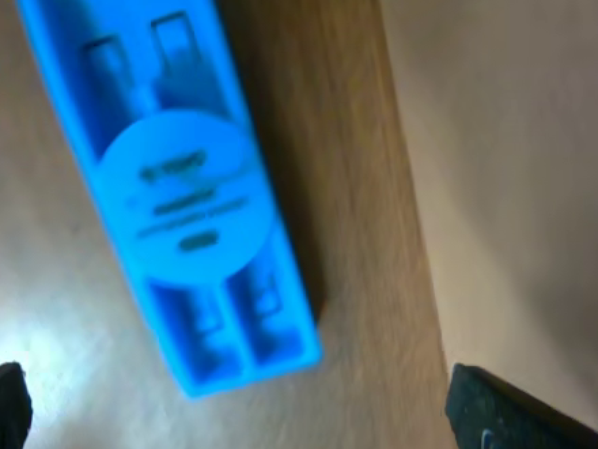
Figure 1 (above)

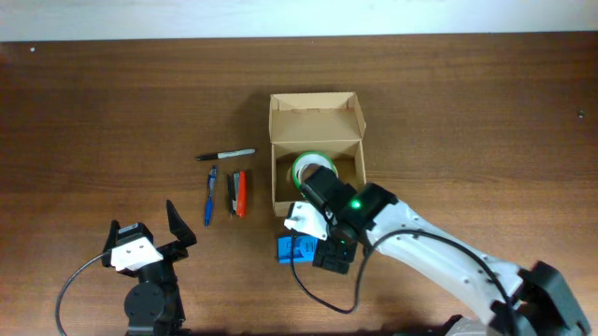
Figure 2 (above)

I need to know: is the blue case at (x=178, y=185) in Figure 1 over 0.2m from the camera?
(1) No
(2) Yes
(1)
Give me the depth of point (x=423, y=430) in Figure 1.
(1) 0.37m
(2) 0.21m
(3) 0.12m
(2)
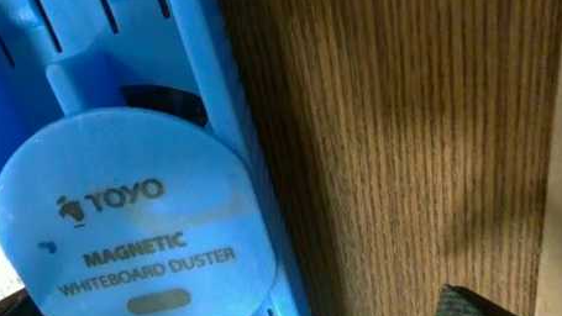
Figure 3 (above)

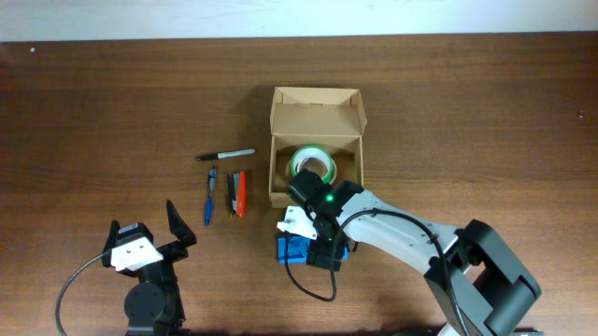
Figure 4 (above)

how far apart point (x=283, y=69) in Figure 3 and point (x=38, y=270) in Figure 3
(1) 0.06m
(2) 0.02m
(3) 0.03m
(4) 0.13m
(1)
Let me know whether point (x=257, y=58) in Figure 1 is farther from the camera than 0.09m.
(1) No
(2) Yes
(2)
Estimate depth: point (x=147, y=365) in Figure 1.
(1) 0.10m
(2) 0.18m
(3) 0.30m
(2)
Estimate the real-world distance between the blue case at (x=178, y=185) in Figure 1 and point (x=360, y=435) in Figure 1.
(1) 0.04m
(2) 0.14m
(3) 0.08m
(2)
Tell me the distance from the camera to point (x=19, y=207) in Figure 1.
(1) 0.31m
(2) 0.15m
(2)
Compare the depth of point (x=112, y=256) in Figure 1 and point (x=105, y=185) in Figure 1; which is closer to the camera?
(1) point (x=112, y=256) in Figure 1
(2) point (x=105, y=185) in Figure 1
(2)
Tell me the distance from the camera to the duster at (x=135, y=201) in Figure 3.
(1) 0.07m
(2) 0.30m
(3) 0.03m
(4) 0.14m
(1)
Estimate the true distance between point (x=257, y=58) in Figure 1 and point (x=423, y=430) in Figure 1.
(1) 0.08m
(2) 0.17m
(2)
